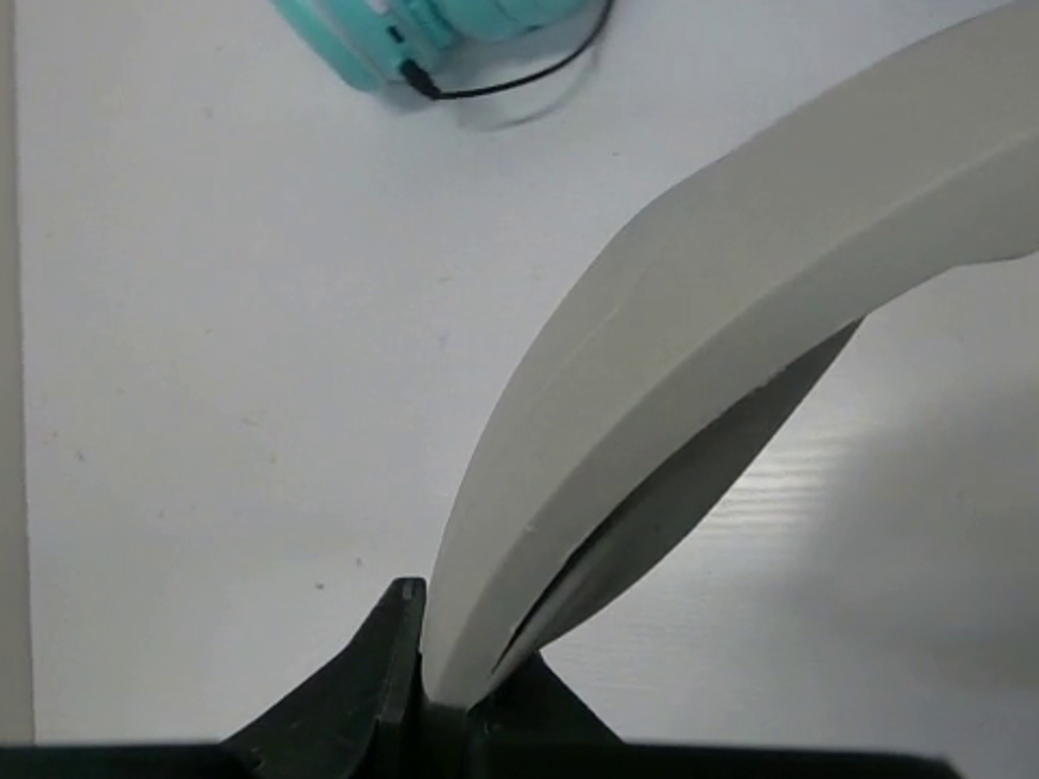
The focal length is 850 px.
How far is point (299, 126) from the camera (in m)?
0.421
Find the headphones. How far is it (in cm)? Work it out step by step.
Pixel: (384, 35)
Opposite edges: (304, 41), (596, 41)
Span in the image = 596 - 304 = 292 px
True span ≈ 12.0 cm
Distance = focal length × true span / span in the image = 850 × 12.0 / 292 = 34.9 cm
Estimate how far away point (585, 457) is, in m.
0.078
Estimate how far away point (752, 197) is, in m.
0.080
